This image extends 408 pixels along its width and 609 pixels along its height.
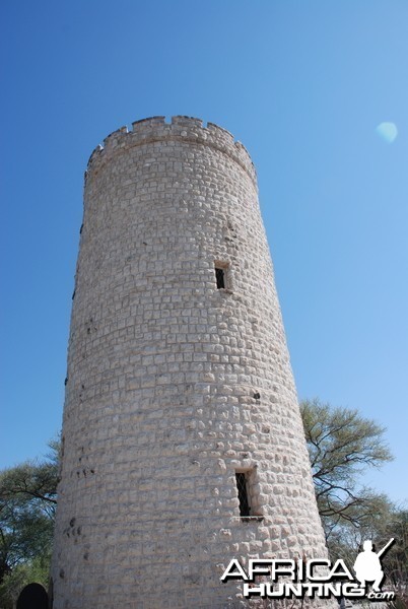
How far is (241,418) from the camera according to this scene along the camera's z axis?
7773mm

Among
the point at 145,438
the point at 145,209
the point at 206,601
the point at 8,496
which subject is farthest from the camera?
the point at 8,496

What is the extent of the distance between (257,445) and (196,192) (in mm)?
5764

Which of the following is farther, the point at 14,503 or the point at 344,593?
the point at 14,503

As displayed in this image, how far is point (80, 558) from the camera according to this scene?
7.15 meters

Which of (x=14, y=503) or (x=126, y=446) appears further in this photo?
(x=14, y=503)

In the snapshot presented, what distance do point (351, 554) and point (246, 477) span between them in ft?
17.5

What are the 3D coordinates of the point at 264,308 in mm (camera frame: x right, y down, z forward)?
(1347, 79, 9711)

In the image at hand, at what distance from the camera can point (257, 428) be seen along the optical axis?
7.86m

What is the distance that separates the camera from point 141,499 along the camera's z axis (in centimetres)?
692

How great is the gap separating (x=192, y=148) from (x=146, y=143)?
1149 millimetres

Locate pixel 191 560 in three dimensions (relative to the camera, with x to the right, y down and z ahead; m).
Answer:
(-0.19, 3.79, 6.43)

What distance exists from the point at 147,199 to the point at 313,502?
7267mm

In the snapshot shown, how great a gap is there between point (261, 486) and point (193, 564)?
5.39ft

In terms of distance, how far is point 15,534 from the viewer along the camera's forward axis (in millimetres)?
20094

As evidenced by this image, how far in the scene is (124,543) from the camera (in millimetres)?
6695

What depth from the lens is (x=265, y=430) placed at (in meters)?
7.96

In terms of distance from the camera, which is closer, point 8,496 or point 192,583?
point 192,583

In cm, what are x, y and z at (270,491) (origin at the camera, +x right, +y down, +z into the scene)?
(113, 319, 741)

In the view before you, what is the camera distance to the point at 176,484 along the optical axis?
6957 millimetres

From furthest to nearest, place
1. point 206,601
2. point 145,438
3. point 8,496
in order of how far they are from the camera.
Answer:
1. point 8,496
2. point 145,438
3. point 206,601

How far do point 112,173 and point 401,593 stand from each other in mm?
10211

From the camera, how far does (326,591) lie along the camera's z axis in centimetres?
726
